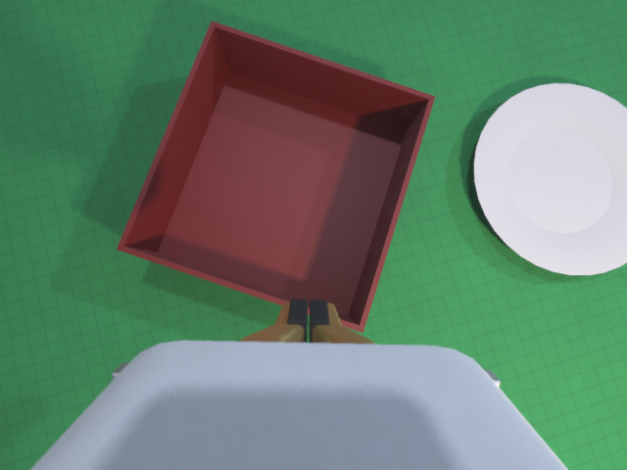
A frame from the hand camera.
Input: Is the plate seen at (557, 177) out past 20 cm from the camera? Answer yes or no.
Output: yes
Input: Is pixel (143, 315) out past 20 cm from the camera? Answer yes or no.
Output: yes
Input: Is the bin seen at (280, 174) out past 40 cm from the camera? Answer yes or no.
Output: no
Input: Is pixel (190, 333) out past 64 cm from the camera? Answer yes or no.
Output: no
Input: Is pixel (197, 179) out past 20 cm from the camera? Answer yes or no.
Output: yes
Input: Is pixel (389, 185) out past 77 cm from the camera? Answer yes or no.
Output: no
